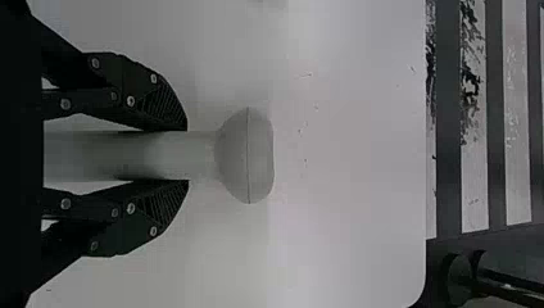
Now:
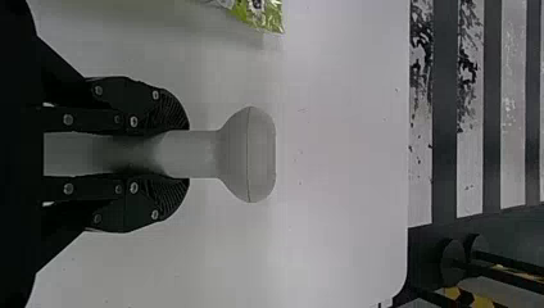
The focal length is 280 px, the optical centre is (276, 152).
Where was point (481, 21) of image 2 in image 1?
[483, 35]
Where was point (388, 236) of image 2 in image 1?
[402, 232]
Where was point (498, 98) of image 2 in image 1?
[501, 111]
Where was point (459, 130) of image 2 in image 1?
[463, 142]
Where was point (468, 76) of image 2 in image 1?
[471, 88]
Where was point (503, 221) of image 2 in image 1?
[510, 238]
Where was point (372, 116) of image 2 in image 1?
[385, 93]
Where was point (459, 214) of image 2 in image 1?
[465, 229]
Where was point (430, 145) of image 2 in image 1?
[434, 156]
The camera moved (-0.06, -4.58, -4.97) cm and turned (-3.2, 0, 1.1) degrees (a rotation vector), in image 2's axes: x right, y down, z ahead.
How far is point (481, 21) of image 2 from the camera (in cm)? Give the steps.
Same point in image 1: (483, 35)
Lens distortion: small
Without the rotation = (483, 35) rotated by (3.2, 0, -1.1) degrees = (486, 12)
Shift in y = 12 - 21 = -9 px, too small to triangulate
Estimated depth ≈ 219.8 cm
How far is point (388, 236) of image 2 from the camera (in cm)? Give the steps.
Same point in image 1: (402, 232)
Lens distortion: small
Without the rotation = (402, 232) rotated by (3.2, 0, -1.1) degrees = (402, 213)
Shift in y = 213 - 236 = -23 px
Pixels from centre = 213 - 152 = 61 px
Depth = (focal length × move down - pixels from centre × move ahead) / shift = (280 × (-4.58) - 61 × (-4.97)) / (-23) = (-1282.4 - (-303.17)) / (-23) = -979.23 / (-23) = 42.6 cm
